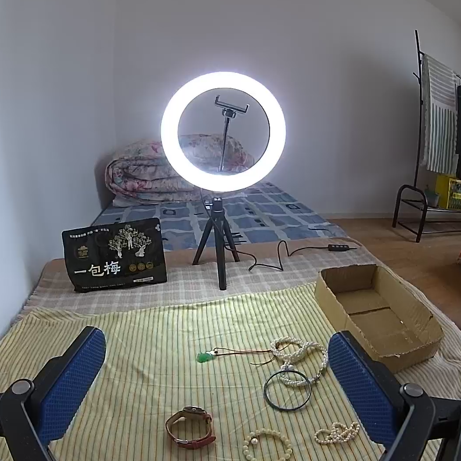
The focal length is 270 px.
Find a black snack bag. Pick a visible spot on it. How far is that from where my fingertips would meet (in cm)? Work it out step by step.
Where the fingertips would meet: pixel (213, 324), depth ≈ 13.1 cm
Black snack bag: pixel (121, 255), depth ≈ 59.0 cm
Ahead = object depth − fingertip depth = 59.0 − 13.1 = 45.9 cm
Right of the fingertips ≈ -20.9 cm
Down from the fingertips ≈ -3.2 cm
Total distance = √(ahead² + right² + down²) = √(45.9² + (-20.9)² + (-3.2)²) = 50.5 cm
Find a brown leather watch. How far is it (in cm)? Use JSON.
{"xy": [195, 413], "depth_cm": 30.4}
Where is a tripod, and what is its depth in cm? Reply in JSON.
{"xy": [217, 221], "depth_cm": 61.3}
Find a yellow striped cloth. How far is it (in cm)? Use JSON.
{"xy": [153, 348], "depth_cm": 43.3}
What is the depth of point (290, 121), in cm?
167.1
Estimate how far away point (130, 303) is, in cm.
55.0
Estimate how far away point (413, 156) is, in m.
1.832
